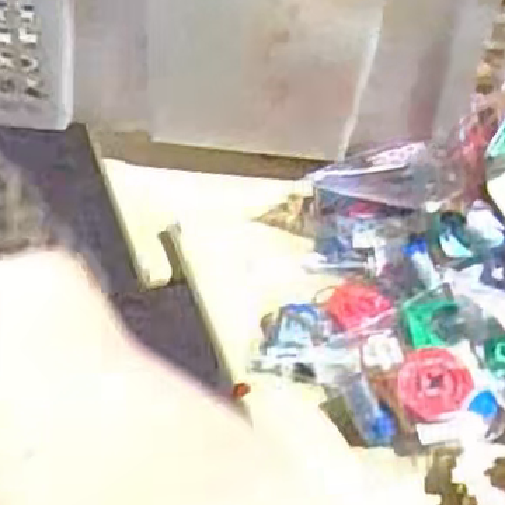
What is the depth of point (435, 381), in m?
0.429
